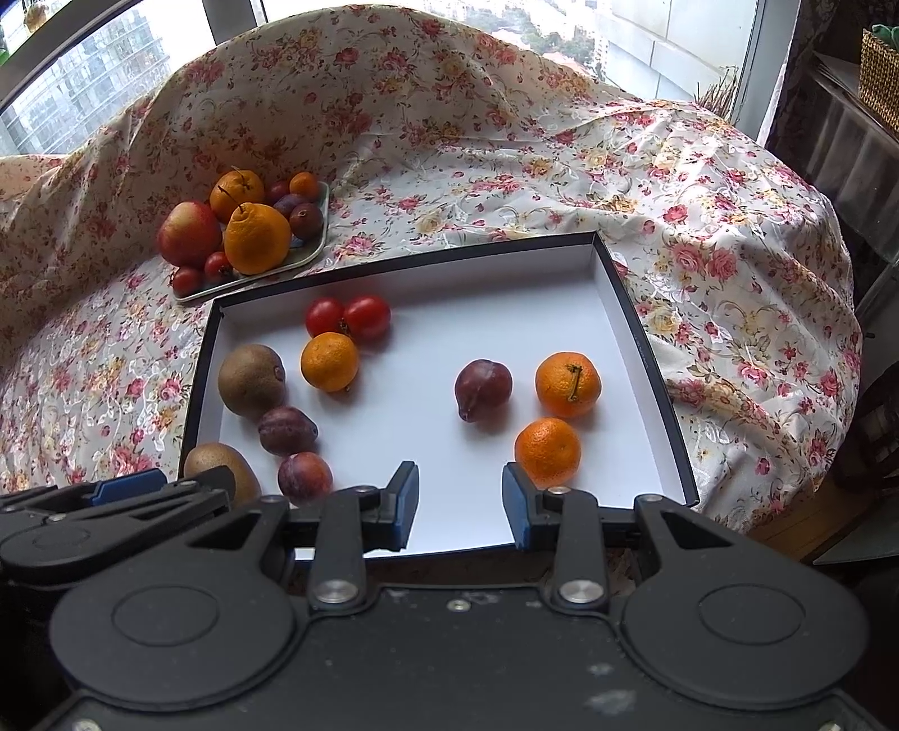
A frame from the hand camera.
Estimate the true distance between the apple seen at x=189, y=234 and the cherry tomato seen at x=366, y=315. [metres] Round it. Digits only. 0.23
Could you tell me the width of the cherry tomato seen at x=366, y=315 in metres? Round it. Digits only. 0.04
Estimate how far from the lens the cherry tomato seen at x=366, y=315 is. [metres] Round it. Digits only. 0.30
